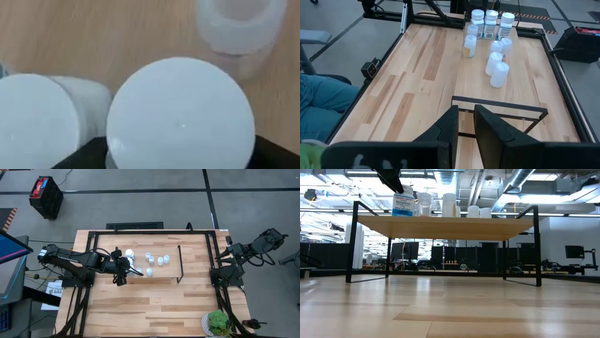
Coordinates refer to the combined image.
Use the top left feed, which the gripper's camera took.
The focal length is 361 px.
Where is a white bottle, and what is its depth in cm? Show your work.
Position in the image: (180, 133)
Edges: (107, 131), (254, 131)
Size in the image = 254 - 107 = 147 px
Physical size ≈ 4.1 cm
Depth = focal length * physical size / size in the image = 361 * 4.1 / 147 = 10.1 cm
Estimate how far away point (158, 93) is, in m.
0.102
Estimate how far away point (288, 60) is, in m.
0.320
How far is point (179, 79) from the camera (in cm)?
10.2
